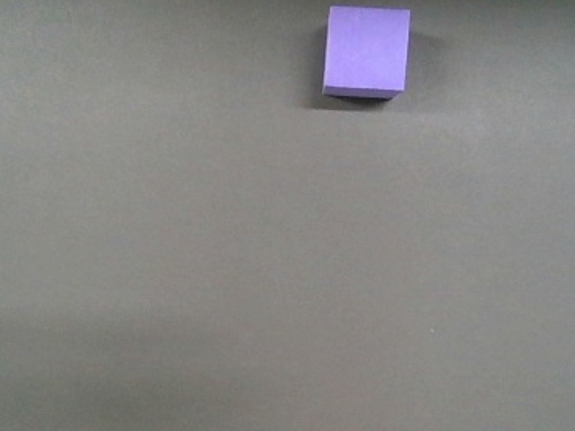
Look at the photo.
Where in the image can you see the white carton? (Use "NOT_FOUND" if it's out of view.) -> NOT_FOUND
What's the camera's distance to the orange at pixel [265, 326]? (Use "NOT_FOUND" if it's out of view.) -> NOT_FOUND
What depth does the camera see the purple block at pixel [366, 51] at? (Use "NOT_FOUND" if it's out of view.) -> 474 mm
